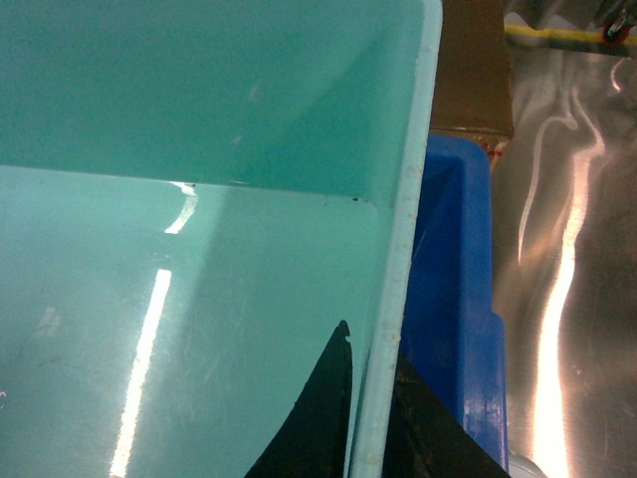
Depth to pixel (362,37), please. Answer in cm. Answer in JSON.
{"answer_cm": 10.0}

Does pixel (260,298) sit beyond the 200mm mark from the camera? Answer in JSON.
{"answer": false}

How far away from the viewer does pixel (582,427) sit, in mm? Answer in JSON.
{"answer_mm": 507}

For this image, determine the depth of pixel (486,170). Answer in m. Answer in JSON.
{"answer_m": 0.243}

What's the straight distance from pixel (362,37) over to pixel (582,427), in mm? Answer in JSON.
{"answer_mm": 590}

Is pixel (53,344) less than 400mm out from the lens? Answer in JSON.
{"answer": true}

